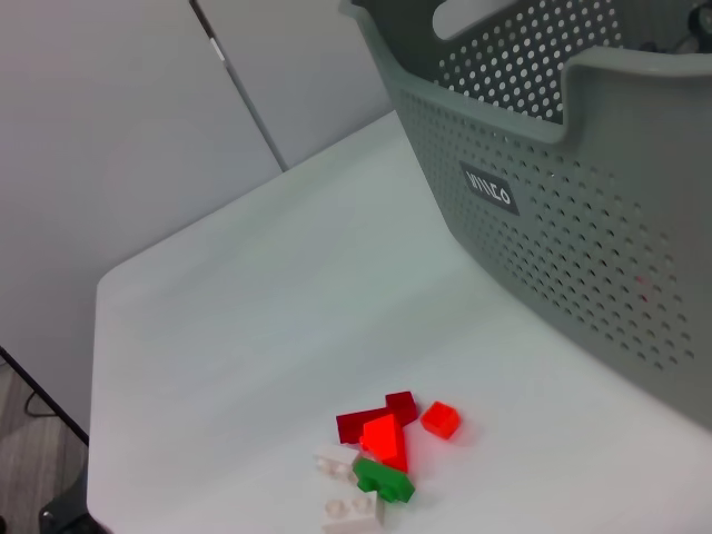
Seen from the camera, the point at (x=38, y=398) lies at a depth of 224 centimeters.
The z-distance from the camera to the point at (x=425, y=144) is 43 centimeters.
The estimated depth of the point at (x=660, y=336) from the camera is 29 centimeters.
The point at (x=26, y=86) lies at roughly 68 centimeters from the camera.
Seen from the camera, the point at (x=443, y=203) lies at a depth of 48 centimeters.
